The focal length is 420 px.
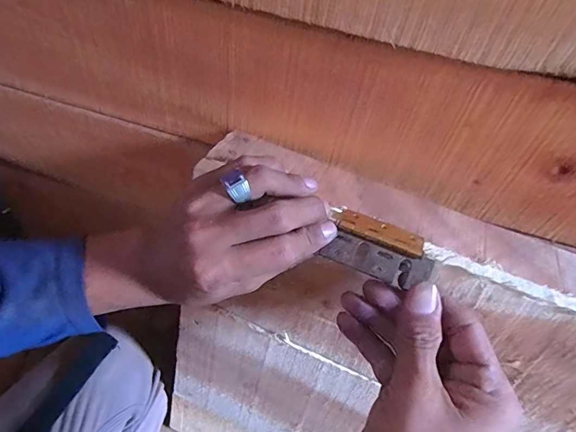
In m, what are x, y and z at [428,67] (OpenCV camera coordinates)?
(0.081, -0.087, 0.249)

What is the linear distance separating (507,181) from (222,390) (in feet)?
1.063

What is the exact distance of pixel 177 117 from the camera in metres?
0.326

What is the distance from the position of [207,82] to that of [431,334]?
0.216 meters

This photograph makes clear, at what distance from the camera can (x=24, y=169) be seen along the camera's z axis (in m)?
0.439

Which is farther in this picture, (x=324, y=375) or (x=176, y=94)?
(x=324, y=375)

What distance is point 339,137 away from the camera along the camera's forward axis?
30.4cm

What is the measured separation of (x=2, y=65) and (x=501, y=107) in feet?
1.256

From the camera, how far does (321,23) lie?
238 millimetres

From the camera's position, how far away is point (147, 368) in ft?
1.478

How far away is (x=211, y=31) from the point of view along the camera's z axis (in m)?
0.260

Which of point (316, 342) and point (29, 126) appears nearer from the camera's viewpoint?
point (316, 342)

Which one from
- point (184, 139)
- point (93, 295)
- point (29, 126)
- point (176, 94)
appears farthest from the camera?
point (29, 126)

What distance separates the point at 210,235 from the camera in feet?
0.739

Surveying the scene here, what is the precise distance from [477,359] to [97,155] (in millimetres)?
348

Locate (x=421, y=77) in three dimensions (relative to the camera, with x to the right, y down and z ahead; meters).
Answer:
(0.079, -0.083, 0.255)

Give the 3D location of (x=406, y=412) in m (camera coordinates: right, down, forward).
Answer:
(0.056, 0.094, 0.203)

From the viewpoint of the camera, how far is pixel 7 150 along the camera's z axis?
1.390 feet

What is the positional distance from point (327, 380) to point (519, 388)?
139 millimetres

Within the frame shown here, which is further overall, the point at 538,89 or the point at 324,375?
the point at 324,375

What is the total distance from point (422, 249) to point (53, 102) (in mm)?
322

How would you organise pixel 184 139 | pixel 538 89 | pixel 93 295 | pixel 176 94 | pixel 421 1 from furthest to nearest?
pixel 184 139, pixel 176 94, pixel 93 295, pixel 538 89, pixel 421 1

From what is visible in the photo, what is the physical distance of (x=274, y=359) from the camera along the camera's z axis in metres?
0.359
